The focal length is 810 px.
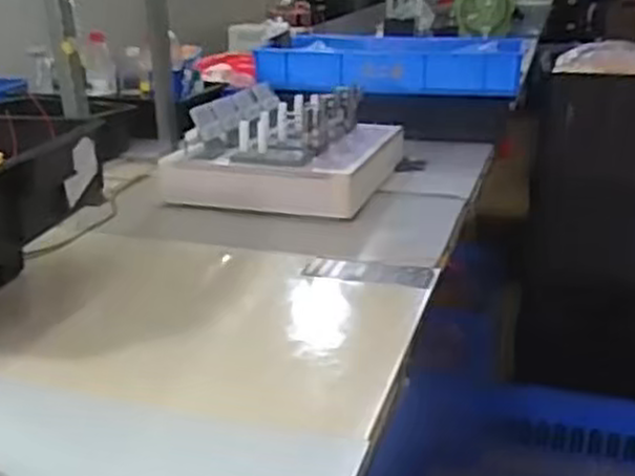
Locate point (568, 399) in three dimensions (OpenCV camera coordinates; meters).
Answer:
(0.440, 0.285, 1.447)

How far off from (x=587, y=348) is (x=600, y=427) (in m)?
0.434

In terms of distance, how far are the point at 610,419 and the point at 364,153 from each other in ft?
2.061

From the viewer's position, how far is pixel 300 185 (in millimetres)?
1216

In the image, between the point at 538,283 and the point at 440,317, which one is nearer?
the point at 538,283

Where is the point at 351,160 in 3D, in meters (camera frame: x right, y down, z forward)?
(0.053, -0.123, 1.298)

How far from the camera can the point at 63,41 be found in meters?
1.217

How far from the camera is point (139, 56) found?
1.797 meters

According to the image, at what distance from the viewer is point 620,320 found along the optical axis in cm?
179.1

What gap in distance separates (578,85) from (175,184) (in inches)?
35.40

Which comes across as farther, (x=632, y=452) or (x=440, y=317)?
(x=440, y=317)

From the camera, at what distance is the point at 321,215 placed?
1212 millimetres

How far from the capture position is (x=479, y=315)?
2.050 m

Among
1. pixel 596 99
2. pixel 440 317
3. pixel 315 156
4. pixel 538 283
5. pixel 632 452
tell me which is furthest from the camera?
pixel 440 317

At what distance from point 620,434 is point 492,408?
8.43 inches

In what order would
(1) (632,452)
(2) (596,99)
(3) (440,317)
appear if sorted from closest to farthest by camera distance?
(1) (632,452) → (2) (596,99) → (3) (440,317)

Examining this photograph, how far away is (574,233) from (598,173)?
140 mm

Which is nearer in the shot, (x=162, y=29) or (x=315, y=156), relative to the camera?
(x=315, y=156)

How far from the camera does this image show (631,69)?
1696mm

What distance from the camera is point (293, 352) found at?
936mm

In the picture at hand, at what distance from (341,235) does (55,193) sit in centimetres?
48.0

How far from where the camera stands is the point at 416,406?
123.6cm

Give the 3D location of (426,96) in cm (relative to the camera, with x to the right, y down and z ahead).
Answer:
(21.7, -28.2, 162.9)
